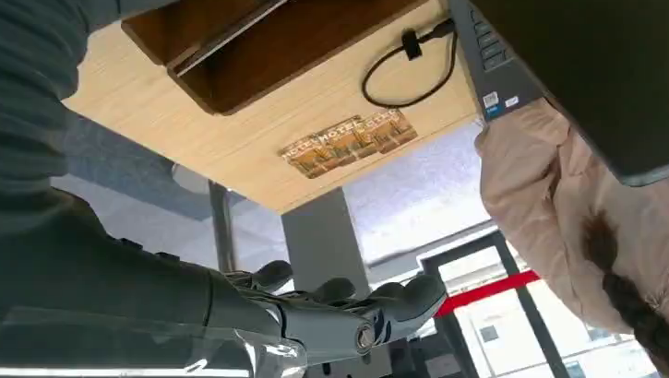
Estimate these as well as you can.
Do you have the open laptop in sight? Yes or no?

Yes.

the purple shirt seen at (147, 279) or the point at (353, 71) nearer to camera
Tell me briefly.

I can't find the purple shirt in this picture.

